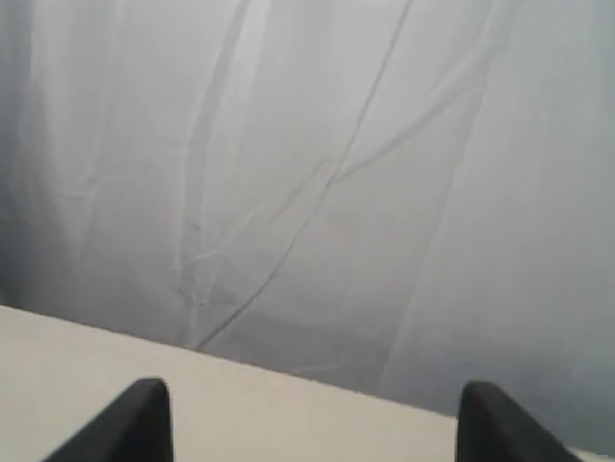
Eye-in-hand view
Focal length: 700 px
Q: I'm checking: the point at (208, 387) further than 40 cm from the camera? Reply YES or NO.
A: YES
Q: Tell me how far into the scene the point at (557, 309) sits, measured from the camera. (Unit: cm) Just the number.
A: 90.7
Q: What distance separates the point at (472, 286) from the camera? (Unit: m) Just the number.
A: 0.884
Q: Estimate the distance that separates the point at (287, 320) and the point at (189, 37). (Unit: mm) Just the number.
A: 351
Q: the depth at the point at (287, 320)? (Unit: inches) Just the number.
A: 34.0
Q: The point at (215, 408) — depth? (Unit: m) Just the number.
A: 0.612
